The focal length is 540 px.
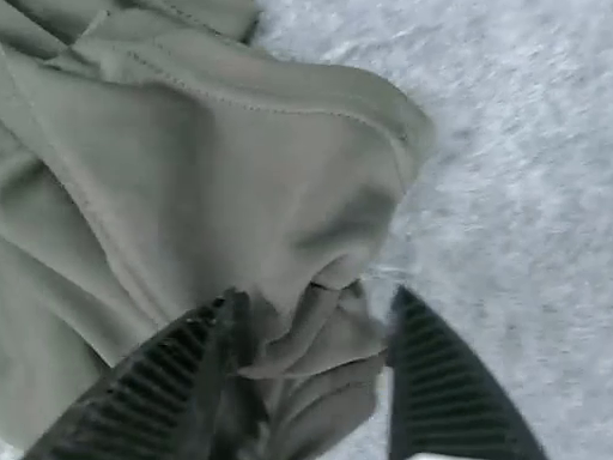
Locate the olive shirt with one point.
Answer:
(150, 158)

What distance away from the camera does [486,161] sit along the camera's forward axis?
0.680ft

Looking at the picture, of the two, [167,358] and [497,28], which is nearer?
[167,358]

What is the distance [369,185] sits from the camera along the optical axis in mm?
180

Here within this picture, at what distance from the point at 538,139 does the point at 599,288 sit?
0.072 metres

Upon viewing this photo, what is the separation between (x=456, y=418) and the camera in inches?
3.56

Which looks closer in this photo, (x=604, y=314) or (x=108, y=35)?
(x=108, y=35)

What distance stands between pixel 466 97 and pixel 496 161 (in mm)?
27

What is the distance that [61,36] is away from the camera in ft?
0.574

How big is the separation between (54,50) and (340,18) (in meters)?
0.094

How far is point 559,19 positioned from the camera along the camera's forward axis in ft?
0.626

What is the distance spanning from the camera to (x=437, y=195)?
210 millimetres

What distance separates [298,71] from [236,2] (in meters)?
0.032

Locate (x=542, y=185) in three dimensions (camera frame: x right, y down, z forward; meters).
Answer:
(0.090, -0.017, 0.212)

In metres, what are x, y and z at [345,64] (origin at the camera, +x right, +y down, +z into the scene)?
(0.013, -0.058, 0.190)

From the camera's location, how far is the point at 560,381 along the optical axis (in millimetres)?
246

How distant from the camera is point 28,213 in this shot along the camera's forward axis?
0.174 m

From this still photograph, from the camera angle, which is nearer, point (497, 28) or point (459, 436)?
point (459, 436)
